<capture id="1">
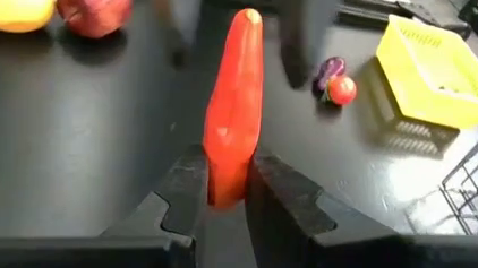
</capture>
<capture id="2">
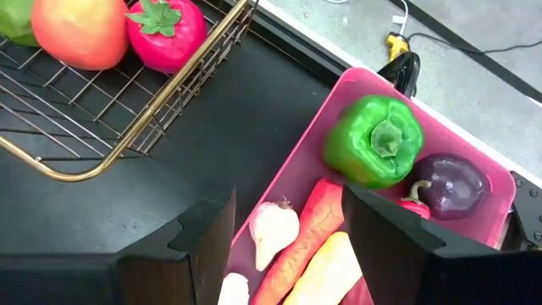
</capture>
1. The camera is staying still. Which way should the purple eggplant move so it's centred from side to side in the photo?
left
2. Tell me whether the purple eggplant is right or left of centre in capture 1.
right
